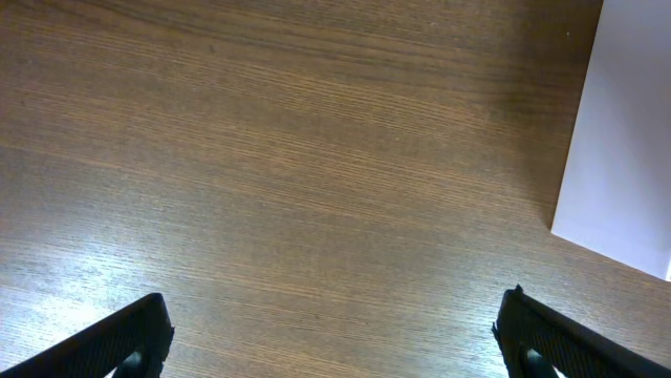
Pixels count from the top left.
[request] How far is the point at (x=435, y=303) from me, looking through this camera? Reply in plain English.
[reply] The camera is separated from the point at (x=435, y=303) by 27.2 cm.
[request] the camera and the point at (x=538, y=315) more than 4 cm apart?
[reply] yes
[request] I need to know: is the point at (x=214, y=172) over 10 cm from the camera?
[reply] yes
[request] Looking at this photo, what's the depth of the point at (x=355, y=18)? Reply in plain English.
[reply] From the lens, the point at (x=355, y=18) is about 24.3 cm away.
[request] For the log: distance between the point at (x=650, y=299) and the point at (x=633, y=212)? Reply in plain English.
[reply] Measured point to point, the point at (x=650, y=299) and the point at (x=633, y=212) are 13.8 cm apart.
